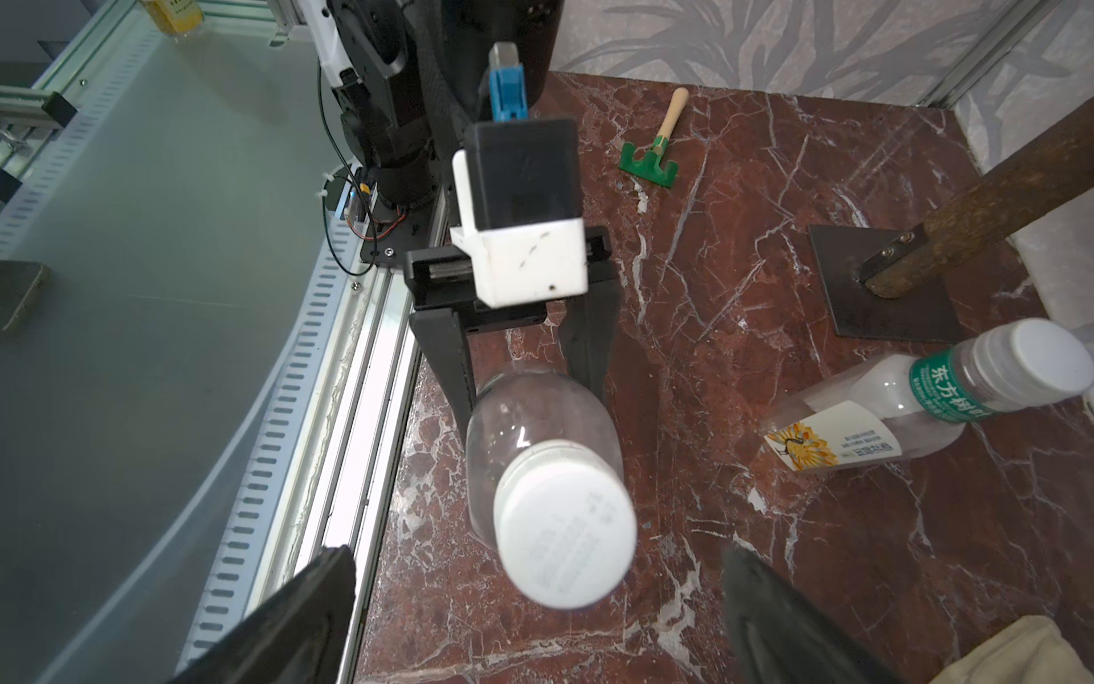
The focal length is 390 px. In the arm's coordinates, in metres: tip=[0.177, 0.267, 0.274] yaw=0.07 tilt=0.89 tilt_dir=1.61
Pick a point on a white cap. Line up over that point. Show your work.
White cap: at (564, 511)
Going straight down, the gripper lands at: (535, 562)
Gap right in the picture ≈ 0.008 m
Gap up in the picture ≈ 0.012 m
Picture right, in the arm's axes = (cos(yaw), sin(yaw)) = (cos(0.07), sin(0.07)) = (0.998, 0.070)
Picture up, in the arm's axes = (-sin(yaw), cos(yaw)) = (-0.070, 0.998)
Move = gap right × picture right + gap up × picture up = 0.008 × (0.998, 0.070) + 0.012 × (-0.070, 0.998) = (0.007, 0.013) m
New position = tip + move = (0.177, 0.267) + (0.007, 0.013) = (0.184, 0.280) m
Length of the move = √(0.007² + 0.013²) = 0.015 m
Already lined up (within 0.02 m)? 0.015 < 0.02, so yes
